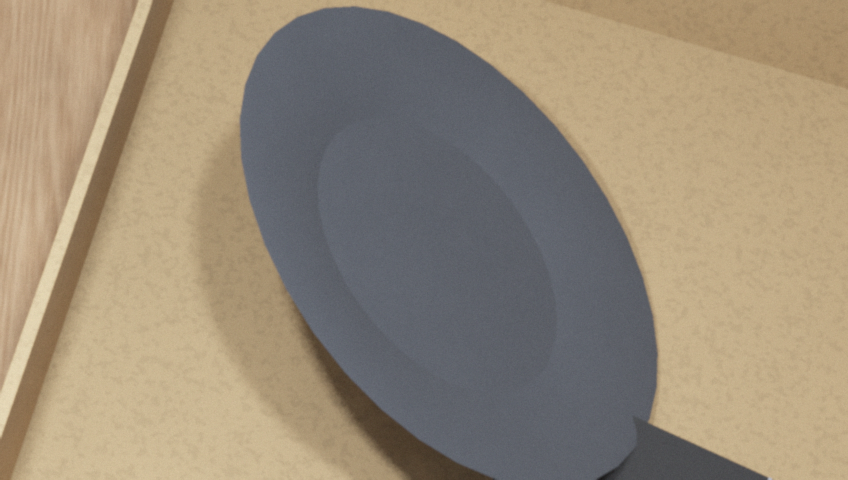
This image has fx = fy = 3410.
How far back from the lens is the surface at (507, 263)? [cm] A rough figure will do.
147
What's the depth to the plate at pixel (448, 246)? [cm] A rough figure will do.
144
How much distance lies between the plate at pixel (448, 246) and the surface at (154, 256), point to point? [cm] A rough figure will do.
13
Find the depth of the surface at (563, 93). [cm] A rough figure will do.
158
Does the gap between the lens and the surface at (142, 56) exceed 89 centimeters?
yes
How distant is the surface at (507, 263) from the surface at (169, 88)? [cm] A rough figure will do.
18
